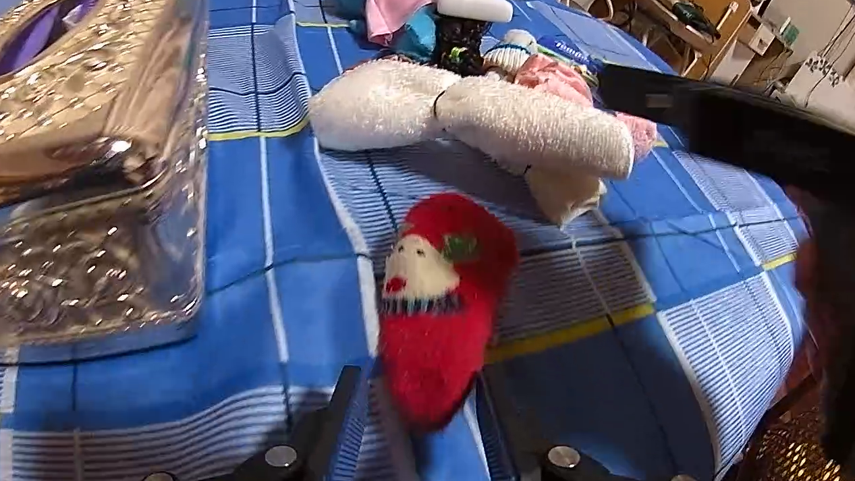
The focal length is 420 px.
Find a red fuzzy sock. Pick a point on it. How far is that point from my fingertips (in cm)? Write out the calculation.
Where the fingertips would meet: pixel (419, 374), depth ≈ 13.1 cm
Red fuzzy sock: pixel (450, 262), depth ≈ 15.2 cm
Forward = object depth - fingertip depth = 15.2 - 13.1 = 2.1 cm
Right of the fingertips ≈ 1.1 cm
Down from the fingertips ≈ -3.6 cm
Distance = √(forward² + right² + down²) = √(2.1² + 1.1² + (-3.6)²) = 4.3 cm
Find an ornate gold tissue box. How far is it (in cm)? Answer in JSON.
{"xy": [105, 65], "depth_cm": 8.0}
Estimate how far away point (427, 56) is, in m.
0.290
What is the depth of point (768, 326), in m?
0.248
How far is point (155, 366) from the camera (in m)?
0.134
